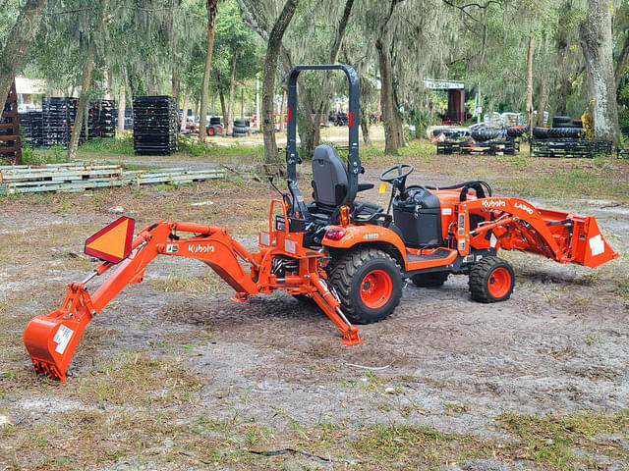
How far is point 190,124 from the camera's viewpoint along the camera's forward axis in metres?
58.3

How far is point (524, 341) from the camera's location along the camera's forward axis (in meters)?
6.35

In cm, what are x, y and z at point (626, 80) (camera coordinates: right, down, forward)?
(1621, -804, 3888)

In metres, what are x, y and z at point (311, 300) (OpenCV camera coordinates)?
(-0.03, 0.66, 7.54)

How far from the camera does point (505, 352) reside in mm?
6074

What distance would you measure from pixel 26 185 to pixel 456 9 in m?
17.1

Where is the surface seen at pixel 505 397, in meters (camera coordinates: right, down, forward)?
(1.30, 1.11, 5.09)

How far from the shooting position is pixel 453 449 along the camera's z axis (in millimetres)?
4281

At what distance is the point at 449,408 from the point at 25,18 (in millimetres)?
14915

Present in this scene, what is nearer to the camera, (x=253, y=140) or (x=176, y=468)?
(x=176, y=468)

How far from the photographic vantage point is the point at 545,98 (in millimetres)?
44656

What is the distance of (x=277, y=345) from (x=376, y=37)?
2021cm

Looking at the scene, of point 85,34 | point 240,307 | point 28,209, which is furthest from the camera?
point 85,34

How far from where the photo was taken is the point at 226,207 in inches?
575

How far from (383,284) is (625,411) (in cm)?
263

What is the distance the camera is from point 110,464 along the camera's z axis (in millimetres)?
4105

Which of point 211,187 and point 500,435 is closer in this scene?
point 500,435

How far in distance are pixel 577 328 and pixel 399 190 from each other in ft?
7.02

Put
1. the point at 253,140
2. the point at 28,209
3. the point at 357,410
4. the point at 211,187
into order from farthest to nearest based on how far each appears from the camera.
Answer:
the point at 253,140 > the point at 211,187 > the point at 28,209 > the point at 357,410

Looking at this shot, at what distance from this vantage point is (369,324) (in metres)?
6.84

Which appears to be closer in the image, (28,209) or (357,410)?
(357,410)

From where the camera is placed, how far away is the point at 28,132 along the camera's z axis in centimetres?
3444

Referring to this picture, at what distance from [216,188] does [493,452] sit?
44.2 feet
